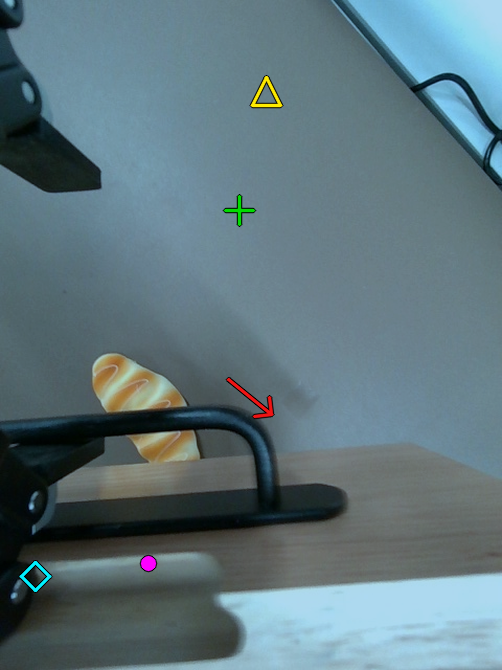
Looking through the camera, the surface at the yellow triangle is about 411 millimetres away.
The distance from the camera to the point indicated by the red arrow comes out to 383 millimetres.
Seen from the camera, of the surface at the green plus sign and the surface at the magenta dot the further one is the surface at the green plus sign.
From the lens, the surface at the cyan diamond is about 99 millimetres away.
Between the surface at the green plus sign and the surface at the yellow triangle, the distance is 127 millimetres.
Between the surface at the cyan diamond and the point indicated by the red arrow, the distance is 295 millimetres.
